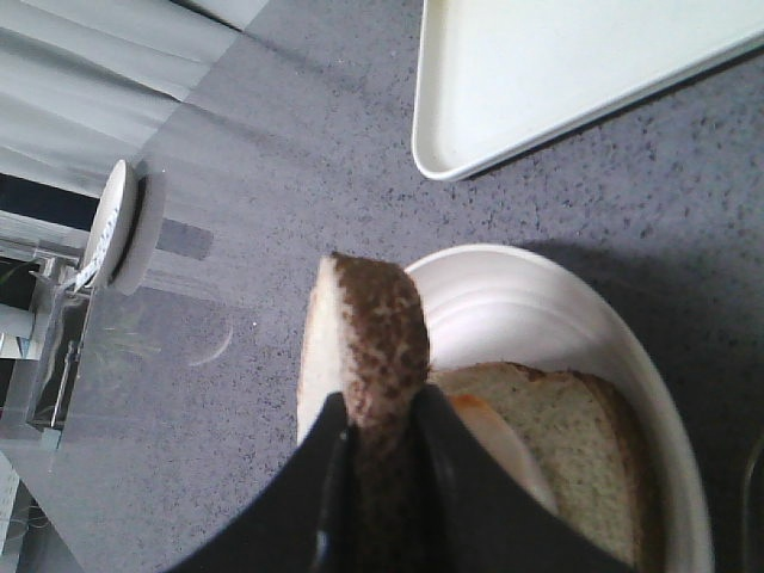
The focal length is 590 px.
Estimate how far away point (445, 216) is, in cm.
27.8
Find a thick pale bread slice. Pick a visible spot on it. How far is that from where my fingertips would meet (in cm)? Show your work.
Where the fingertips would meet: pixel (393, 434), depth ≈ 11.7 cm
Thick pale bread slice: pixel (577, 424), depth ≈ 16.5 cm
Forward = object depth - fingertip depth = 16.5 - 11.7 = 4.8 cm
Right of the fingertips ≈ 5.3 cm
Down from the fingertips ≈ 1.0 cm
Distance = sqrt(forward^2 + right^2 + down^2) = sqrt(4.8^2 + 5.3^2 + 1.0^2) = 7.2 cm
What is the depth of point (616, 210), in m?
0.203
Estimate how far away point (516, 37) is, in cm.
27.3
